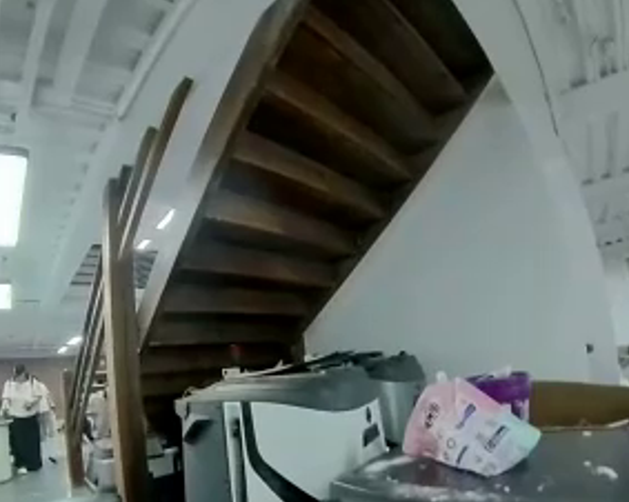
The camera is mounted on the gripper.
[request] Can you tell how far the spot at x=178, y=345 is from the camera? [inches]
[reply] Approx. 72.6 inches
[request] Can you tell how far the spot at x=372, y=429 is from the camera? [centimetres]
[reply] Approx. 99.7 centimetres
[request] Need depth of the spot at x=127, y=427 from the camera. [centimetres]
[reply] Approx. 136.7 centimetres
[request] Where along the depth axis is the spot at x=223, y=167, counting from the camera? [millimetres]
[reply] Approx. 1286 millimetres
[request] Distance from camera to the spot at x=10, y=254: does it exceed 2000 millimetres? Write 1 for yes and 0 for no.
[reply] 1
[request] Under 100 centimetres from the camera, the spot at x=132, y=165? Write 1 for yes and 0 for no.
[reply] 0
